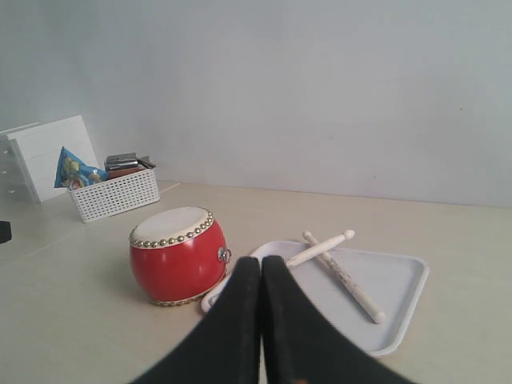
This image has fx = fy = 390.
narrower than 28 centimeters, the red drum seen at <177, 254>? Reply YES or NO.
YES.
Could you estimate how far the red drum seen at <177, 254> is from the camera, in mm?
I'd say 523 millimeters.
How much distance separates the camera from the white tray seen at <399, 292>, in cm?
47.6 centimeters.
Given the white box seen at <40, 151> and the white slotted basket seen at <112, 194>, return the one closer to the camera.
The white slotted basket, by the look of it.
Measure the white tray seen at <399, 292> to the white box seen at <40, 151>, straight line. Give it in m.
My estimate is 1.192 meters.
